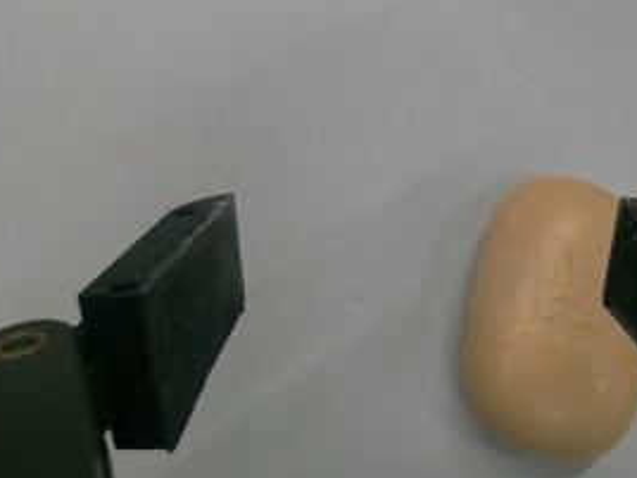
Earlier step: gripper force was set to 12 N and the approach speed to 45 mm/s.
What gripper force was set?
The gripper force was set to 12 N.
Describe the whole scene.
Two black gripper fingers reach in from the left and right edges over a plain, pale grey surface. A rounded tan object that looks like a bar of soap lies at the right, partly hidden by the right finger. The rest of the surface is mostly bare, with a few faint marks.
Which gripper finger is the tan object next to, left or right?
Right
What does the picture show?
A smooth, rounded tan object like a bar of soap lies on a pale grey surface near a black gripper's fingers.
Give me the range from the camera to the surface at (457,388). (Unit: centimeters) Digits only.
16.6
How far apart are the bar near (547,322) and the surface at (34,20) in real space, point to point? (Unit: centimeters) Digits only.
22.7
